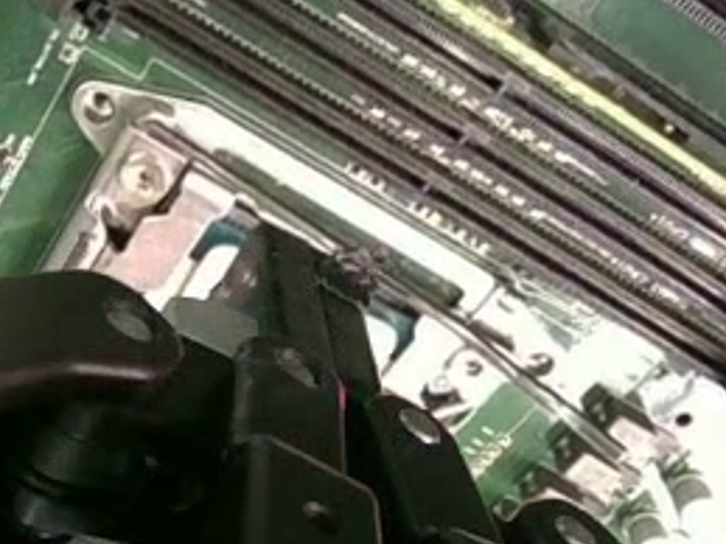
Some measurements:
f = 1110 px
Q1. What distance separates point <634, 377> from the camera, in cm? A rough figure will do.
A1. 22 cm.

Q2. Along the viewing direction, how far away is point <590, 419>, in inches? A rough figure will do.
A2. 9 in.

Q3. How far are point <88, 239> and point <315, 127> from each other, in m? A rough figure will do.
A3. 0.04 m.

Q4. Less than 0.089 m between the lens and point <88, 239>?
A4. No.

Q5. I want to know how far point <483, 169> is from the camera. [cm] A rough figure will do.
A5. 19 cm.

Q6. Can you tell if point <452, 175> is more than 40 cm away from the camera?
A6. No.

